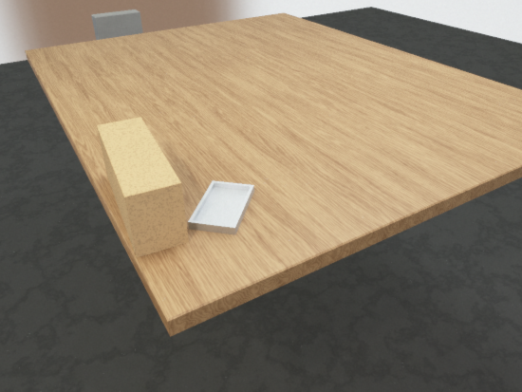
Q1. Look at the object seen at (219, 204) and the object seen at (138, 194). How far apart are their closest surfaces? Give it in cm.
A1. about 1.0 centimetres

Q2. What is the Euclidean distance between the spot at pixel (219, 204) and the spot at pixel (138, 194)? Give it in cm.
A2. about 17.2 centimetres

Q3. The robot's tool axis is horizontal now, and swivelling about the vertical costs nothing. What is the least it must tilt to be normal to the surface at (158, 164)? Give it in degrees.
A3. about 90 degrees

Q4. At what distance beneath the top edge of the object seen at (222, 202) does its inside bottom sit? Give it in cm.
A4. about 0.8 centimetres

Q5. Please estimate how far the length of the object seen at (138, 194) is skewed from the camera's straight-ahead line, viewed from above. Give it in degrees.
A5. about 24 degrees

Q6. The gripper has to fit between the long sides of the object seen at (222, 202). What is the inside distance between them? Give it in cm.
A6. about 6.2 centimetres

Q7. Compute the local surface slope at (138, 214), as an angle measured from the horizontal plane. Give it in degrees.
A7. about 90 degrees

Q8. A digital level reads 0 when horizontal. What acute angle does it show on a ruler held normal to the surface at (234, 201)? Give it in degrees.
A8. about 90 degrees

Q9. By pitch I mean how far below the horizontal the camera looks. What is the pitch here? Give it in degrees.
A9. about 34 degrees

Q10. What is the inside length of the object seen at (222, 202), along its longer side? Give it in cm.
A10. about 10.7 centimetres

